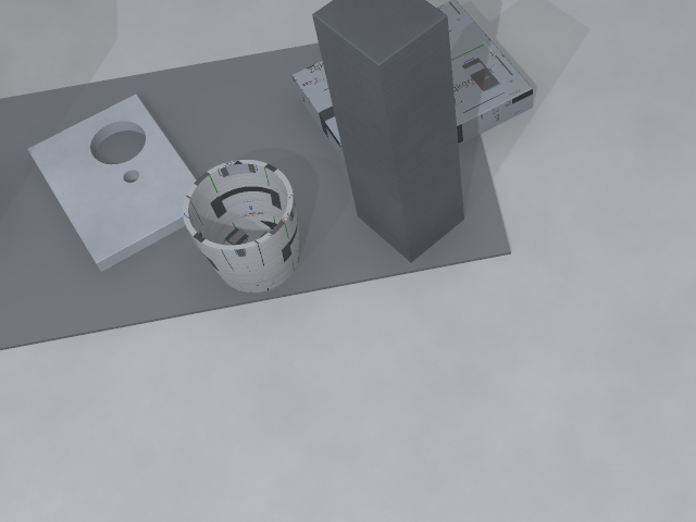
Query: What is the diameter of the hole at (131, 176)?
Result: Roughly 1 centimeter
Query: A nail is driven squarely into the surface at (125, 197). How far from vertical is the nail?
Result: Roughly 0 degrees
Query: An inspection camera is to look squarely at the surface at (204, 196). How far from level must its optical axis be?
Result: Roughly 4 degrees
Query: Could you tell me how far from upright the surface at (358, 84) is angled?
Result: Roughly 0 degrees
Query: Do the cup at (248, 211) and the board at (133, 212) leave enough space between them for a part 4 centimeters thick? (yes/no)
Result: No
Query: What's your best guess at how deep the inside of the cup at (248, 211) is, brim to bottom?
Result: Roughly 5 centimeters
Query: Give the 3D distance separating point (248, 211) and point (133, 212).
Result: Roughly 8 centimeters
